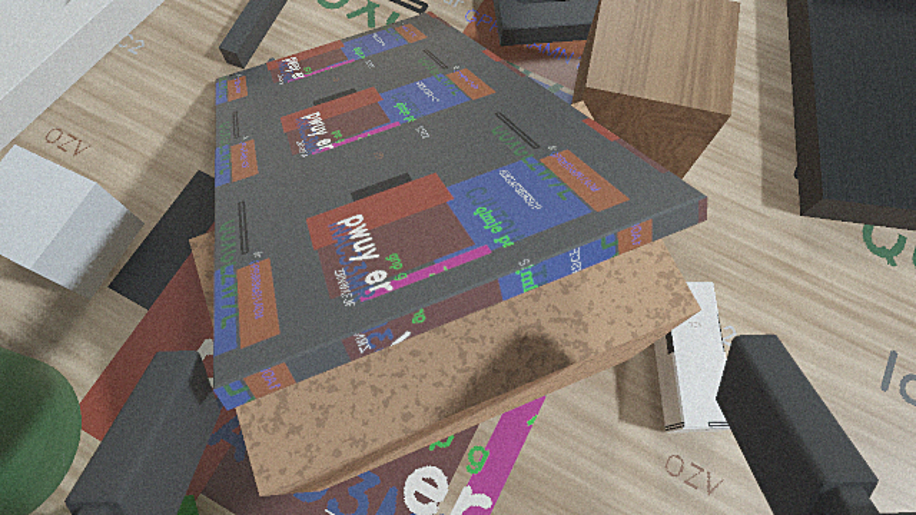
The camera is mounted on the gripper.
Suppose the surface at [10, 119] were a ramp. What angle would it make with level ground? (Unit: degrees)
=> 90°
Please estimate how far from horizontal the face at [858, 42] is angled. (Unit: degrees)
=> 0°
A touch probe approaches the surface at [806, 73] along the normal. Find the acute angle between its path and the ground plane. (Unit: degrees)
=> 2°
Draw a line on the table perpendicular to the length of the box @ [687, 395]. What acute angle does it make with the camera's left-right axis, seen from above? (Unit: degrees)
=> 3°
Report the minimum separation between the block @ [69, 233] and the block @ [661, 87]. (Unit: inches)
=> 7 in
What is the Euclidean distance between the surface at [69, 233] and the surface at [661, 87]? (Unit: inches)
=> 9 in
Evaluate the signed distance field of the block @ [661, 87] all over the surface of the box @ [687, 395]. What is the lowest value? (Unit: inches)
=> 2 in
